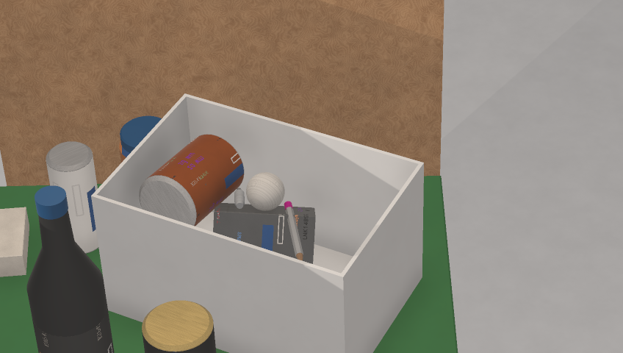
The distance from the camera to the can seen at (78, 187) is one hundred ninety-four centimetres.
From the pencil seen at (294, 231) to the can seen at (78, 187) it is twenty-seven centimetres.
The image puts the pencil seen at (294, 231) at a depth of one hundred eighty-four centimetres.
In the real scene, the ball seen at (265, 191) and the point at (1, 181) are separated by one hundred sixty-eight centimetres, point to point.
